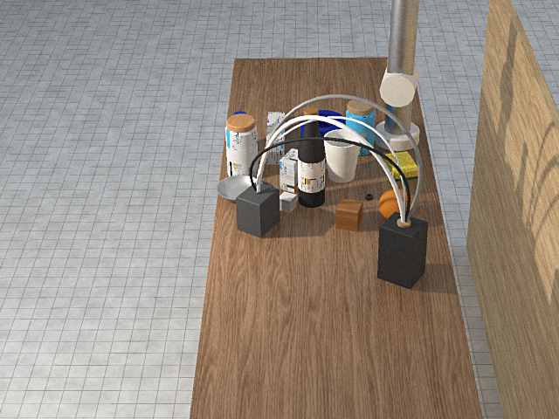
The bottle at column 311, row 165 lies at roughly 2.3 meters from the camera.
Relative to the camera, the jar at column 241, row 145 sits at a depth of 2.4 meters.
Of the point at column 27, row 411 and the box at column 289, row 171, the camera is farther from the point at column 27, row 411.
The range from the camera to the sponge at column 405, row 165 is 2.5 meters.
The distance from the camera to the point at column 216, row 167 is 3.9 meters.
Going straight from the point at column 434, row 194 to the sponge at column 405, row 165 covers 0.1 meters.
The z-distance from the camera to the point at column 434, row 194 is 2.4 meters.
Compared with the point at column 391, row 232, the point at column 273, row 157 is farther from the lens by 0.5 meters.
